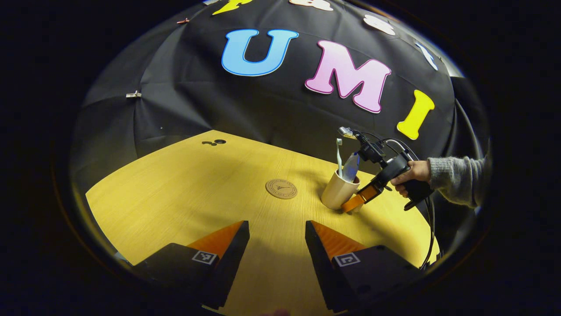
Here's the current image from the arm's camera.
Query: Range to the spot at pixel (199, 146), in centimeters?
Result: The range from the camera to the spot at pixel (199, 146) is 48.7 cm.
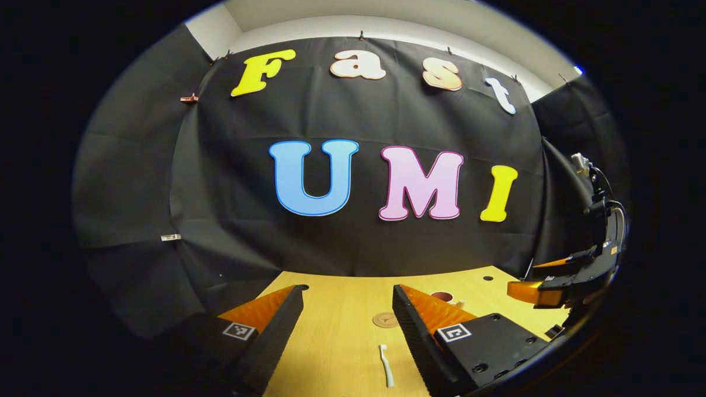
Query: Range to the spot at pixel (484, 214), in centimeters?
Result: The range from the camera to the spot at pixel (484, 214) is 70.5 cm.
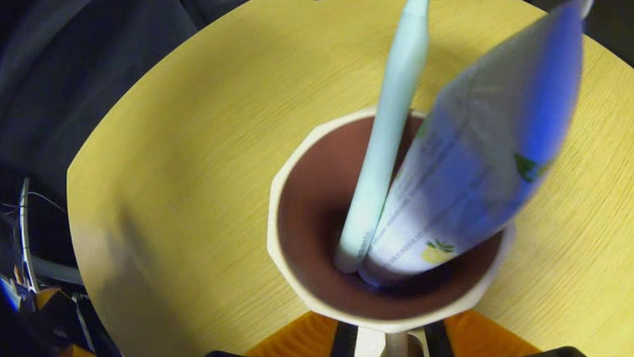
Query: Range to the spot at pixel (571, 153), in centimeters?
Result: The range from the camera to the spot at pixel (571, 153) is 14.7 cm.
